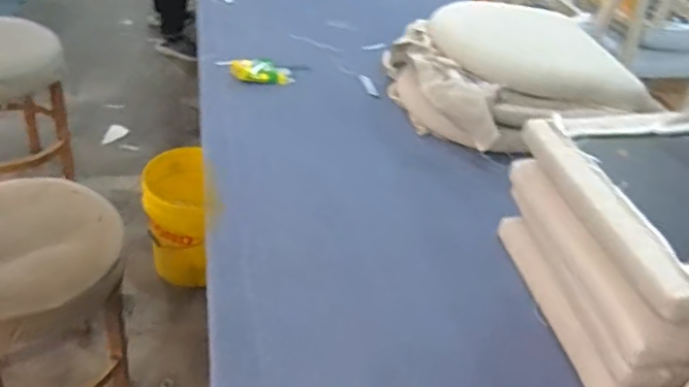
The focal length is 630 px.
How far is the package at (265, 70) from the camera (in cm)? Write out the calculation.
Endpoints: (229, 69), (290, 73)
Actual size: about 16.5 cm
Size in pixels = sqrt((290 - 229)^2 + (73 - 69)^2) = 61 px
Depth = focal length * actual size / size in pixels = 630 * 16.5 / 61 = 170.4 cm
